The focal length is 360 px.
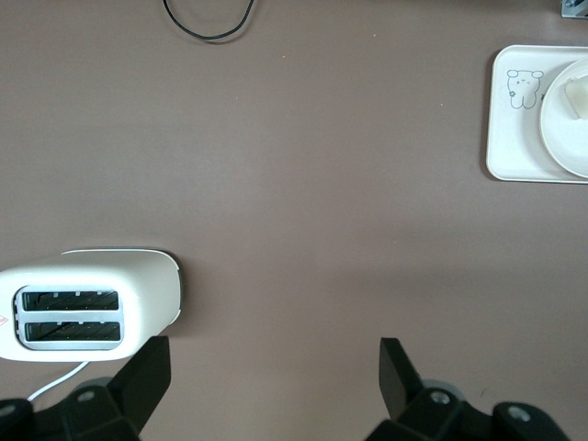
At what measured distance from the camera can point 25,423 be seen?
0.314 feet

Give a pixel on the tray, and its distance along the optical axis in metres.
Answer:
(514, 138), 0.597 metres

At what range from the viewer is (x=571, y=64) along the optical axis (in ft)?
1.905

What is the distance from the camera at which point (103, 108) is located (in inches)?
23.72

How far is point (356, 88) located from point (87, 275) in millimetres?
496

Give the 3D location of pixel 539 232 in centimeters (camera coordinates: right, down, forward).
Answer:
(42.1, 1.5, 61.1)

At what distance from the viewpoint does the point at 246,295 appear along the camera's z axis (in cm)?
62.2

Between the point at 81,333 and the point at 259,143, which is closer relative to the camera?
the point at 81,333

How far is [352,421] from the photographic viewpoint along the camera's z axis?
0.635m

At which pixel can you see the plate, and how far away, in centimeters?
(571, 138), 59.6 centimeters

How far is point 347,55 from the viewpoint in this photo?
595 millimetres

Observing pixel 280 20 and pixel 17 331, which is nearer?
pixel 17 331

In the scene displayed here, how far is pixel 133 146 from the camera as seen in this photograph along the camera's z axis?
0.607 meters

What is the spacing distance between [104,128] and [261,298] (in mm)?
397

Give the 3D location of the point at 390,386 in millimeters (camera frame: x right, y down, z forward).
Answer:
(35, 61, 133)

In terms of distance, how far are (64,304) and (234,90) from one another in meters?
0.419

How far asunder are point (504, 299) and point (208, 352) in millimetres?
530

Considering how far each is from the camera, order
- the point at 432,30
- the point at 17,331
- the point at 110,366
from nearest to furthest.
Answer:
the point at 17,331, the point at 432,30, the point at 110,366

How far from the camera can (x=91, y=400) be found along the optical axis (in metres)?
0.102

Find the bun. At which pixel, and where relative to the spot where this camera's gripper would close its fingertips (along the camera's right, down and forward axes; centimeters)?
[574,92], offset (47.0, -28.1, 42.1)

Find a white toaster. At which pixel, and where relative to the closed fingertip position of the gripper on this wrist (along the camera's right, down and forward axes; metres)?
[83,303], offset (-0.292, 0.050, 0.336)
